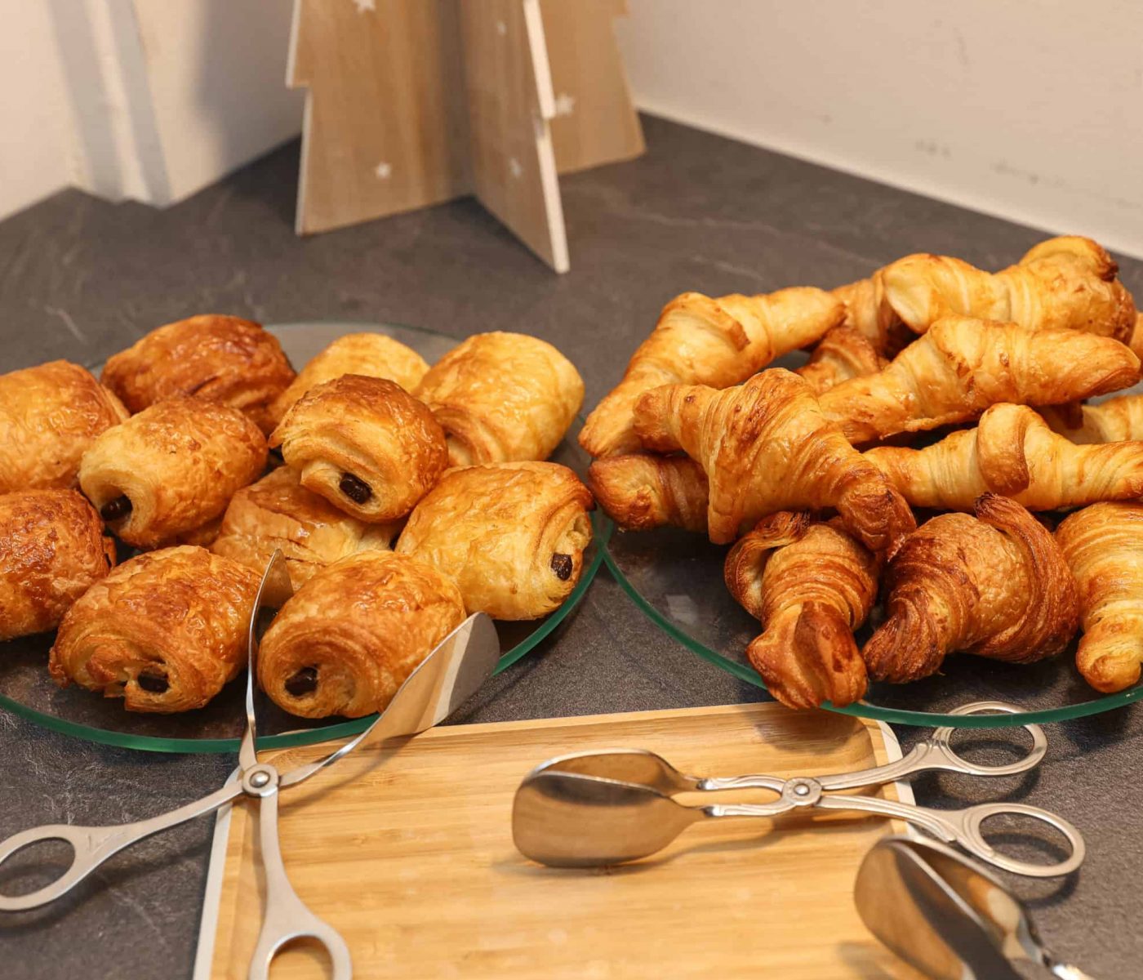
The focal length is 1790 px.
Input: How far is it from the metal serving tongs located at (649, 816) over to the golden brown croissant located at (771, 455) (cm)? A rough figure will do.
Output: 15 centimetres.
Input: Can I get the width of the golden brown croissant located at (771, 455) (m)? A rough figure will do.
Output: 0.07 metres.
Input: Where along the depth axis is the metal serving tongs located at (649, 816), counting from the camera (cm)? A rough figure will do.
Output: 61 centimetres.
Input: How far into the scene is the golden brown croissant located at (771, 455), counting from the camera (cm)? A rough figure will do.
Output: 69 centimetres.
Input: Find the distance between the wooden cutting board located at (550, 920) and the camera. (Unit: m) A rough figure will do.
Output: 0.60 metres.
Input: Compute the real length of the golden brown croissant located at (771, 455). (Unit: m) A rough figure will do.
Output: 0.11 metres.
